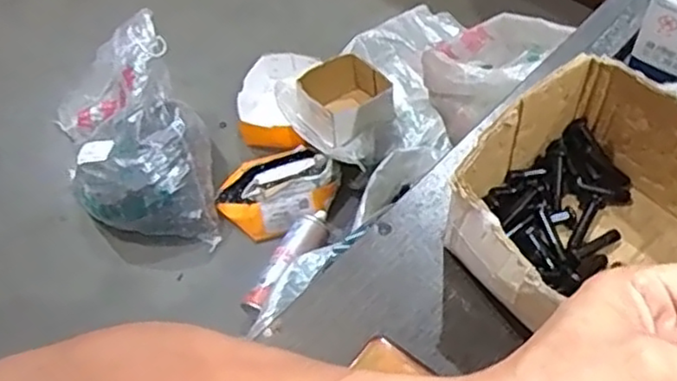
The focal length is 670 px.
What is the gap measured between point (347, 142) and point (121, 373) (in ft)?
2.761

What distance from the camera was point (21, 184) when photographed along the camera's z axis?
4.166ft

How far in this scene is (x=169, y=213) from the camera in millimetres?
1130

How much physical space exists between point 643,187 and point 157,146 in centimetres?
84.9

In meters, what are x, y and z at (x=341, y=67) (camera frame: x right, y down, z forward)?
(0.007, -0.224, 1.221)

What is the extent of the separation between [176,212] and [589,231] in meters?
0.844

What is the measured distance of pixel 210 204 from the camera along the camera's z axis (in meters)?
1.173

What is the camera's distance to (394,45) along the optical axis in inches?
50.14

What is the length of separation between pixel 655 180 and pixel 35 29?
53.57 inches

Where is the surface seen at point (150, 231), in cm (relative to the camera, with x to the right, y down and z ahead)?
(-31.4, 6.9, 116.3)

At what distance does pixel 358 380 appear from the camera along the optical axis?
279mm

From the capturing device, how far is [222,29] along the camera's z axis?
1.373 m

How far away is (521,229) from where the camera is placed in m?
0.391

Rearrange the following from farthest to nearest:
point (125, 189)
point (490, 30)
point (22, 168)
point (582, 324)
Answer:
point (22, 168)
point (125, 189)
point (490, 30)
point (582, 324)

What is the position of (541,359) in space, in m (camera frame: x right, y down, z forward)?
(0.074, 0.061, 0.240)

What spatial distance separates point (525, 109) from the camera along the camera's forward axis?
37.2cm

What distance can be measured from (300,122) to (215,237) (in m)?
0.247

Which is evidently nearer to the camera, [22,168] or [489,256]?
[489,256]

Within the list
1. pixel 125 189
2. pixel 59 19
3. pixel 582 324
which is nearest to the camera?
pixel 582 324

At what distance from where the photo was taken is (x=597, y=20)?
0.507 metres

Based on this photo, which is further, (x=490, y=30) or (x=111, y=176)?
(x=111, y=176)

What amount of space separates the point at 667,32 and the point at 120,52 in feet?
3.091

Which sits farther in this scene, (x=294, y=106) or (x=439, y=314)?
(x=294, y=106)
